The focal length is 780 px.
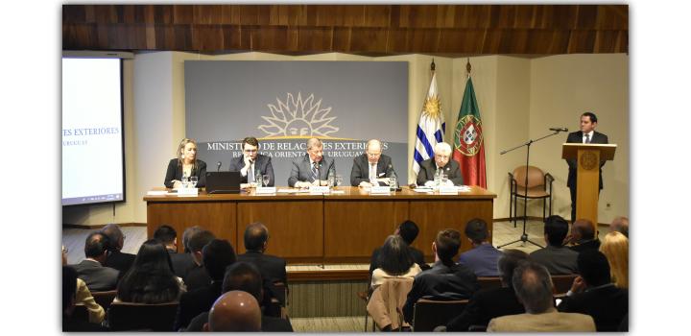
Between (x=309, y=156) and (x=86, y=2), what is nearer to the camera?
(x=86, y=2)

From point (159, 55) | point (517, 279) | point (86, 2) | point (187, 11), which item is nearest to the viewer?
point (517, 279)

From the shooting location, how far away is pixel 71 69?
8.71 meters

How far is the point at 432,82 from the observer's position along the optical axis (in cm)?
956

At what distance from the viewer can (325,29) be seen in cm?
757

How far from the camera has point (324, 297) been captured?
650 centimetres

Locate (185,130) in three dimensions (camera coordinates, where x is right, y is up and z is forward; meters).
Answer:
(-1.90, 0.45, 9.32)

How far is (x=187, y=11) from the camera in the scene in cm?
725

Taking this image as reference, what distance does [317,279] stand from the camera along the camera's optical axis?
6.50m

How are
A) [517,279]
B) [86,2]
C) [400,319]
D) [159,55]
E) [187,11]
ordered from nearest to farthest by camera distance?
[517,279] < [400,319] < [86,2] < [187,11] < [159,55]

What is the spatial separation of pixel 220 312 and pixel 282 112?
636 cm

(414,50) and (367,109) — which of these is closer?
(414,50)

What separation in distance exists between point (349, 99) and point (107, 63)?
285cm

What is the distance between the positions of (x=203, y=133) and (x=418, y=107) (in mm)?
2631

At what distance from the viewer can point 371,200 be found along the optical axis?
6.75 m

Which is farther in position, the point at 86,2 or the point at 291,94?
the point at 291,94

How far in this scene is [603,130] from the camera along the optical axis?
9391 mm

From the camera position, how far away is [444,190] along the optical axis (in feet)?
22.7

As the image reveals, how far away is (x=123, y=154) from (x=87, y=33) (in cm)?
197

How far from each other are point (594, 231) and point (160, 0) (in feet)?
11.3

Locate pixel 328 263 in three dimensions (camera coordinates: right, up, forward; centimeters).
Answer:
(-15, -83, 678)

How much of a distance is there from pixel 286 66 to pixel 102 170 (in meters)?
2.47

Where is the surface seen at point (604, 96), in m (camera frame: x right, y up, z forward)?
(3.08, 0.85, 9.34)
